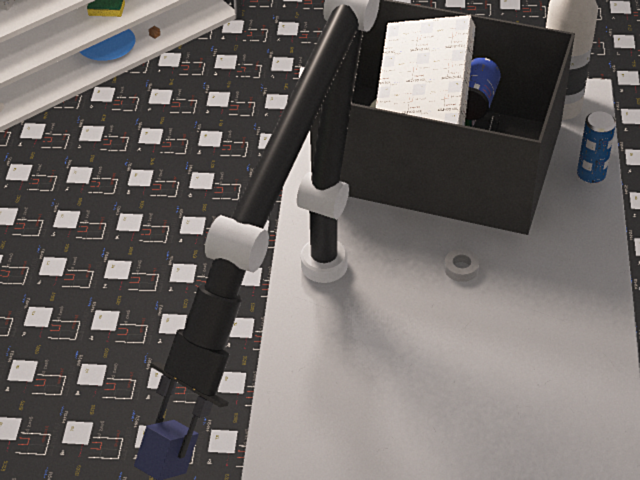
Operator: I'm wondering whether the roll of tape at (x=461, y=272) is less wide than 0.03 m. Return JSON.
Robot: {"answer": false}
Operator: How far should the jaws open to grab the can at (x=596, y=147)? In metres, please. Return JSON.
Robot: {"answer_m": 0.05}
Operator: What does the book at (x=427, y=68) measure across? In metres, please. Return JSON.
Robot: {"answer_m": 0.16}
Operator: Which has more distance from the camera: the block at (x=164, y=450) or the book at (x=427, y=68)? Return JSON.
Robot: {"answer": "book"}
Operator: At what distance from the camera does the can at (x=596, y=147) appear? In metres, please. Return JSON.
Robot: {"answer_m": 2.41}
